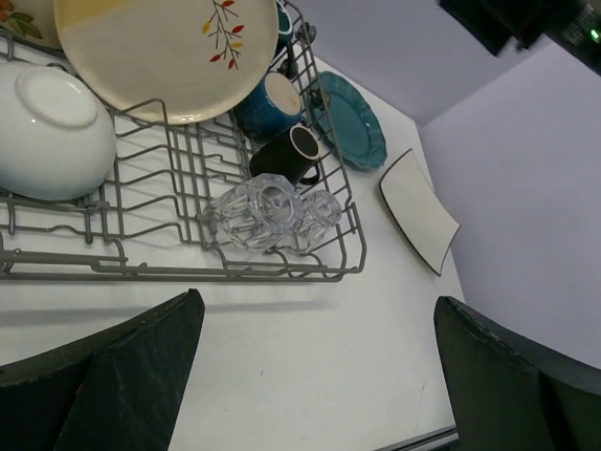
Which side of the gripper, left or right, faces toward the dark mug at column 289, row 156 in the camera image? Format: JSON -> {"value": "left"}
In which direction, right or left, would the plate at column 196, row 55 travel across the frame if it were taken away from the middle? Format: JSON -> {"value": "left"}
